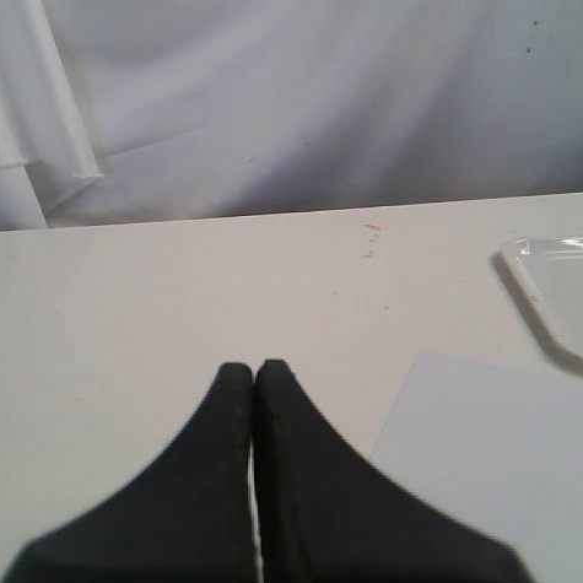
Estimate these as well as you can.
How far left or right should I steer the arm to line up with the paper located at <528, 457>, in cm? right 16.1 cm
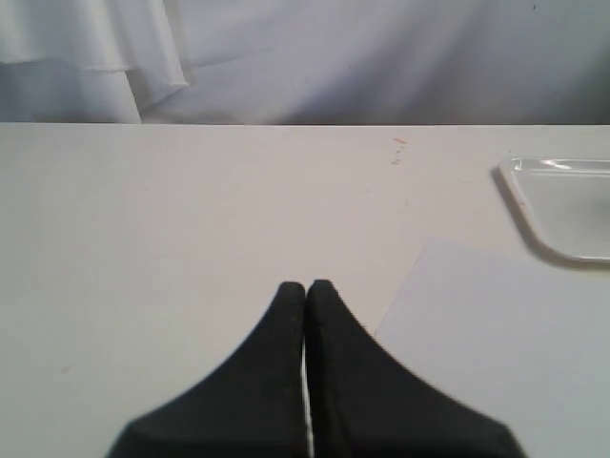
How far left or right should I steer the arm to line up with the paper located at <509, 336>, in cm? right 15.0 cm
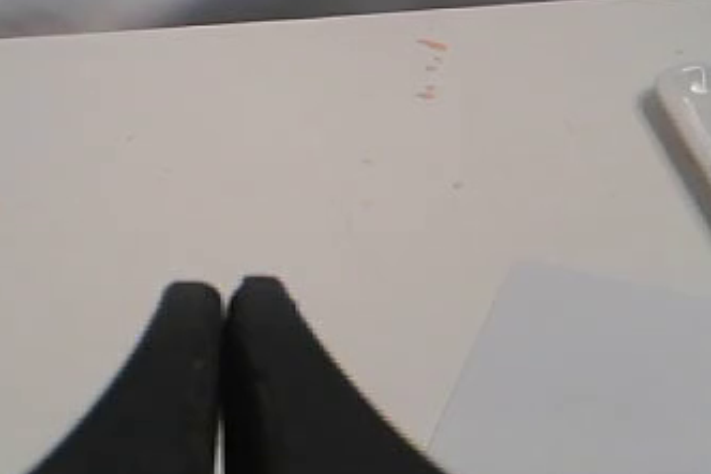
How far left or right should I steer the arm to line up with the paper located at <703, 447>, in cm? right 16.1 cm
